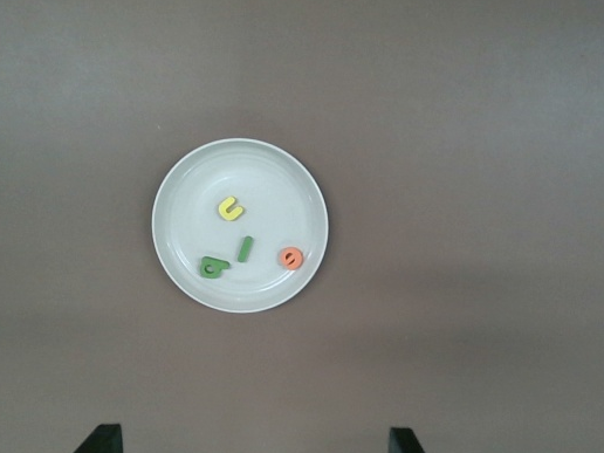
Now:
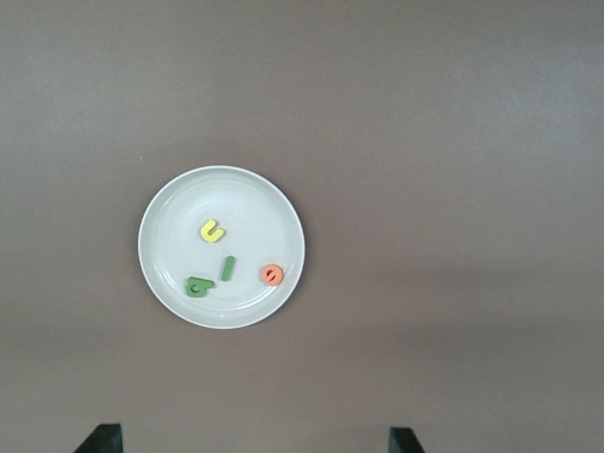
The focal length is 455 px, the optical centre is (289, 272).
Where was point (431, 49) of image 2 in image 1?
[473, 26]
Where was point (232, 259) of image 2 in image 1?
[250, 239]
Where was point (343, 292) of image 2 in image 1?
[364, 279]
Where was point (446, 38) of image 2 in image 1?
[490, 14]
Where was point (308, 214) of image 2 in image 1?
[333, 196]
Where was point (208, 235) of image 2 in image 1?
[227, 213]
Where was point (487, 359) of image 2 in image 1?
[509, 357]
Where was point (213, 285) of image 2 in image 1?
[228, 266]
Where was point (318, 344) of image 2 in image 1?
[335, 334]
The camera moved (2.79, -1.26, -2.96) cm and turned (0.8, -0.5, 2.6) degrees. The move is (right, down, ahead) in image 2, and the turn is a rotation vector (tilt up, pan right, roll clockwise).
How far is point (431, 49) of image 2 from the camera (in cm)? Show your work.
In image 1: (473, 26)
Lens distortion: small
With the camera's turn undone = (473, 26) rotated by (-0.8, 0.5, -2.6) degrees = (465, 25)
Disparity in x = 465 - 431 = 34 px
Pixels from centre = 465 - 289 = 176 px
Depth = (focal length × move right - pixels from centre × move ahead) / disparity = (455 × 2.79 - 176 × (-2.96)) / 34 = (1269.45 - (-520.96)) / 34 = 1790.41 / 34 = 52.7 cm
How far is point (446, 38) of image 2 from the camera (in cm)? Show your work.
In image 1: (490, 14)
Lens distortion: small
With the camera's turn undone = (490, 14) rotated by (-0.8, 0.5, -2.6) degrees = (481, 13)
Disparity in x = 481 - 446 = 35 px
Pixels from centre = 481 - 289 = 192 px
Depth = (focal length × move right - pixels from centre × move ahead) / disparity = (455 × 2.79 - 192 × (-2.96)) / 35 = (1269.45 - (-568.32)) / 35 = 1837.77 / 35 = 52.5 cm
